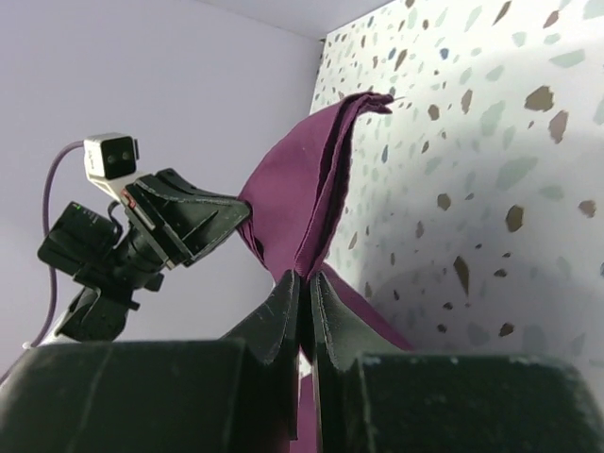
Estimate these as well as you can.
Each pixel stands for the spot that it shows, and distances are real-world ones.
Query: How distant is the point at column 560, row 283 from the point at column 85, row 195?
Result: 76 centimeters
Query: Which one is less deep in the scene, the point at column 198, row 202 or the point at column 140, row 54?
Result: The point at column 198, row 202
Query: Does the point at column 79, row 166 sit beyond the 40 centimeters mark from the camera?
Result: Yes
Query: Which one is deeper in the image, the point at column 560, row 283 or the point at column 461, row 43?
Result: The point at column 461, row 43
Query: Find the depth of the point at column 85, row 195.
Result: 70 centimeters
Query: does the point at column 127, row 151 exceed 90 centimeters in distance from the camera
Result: No
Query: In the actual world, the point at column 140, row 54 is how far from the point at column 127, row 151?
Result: 38 centimeters
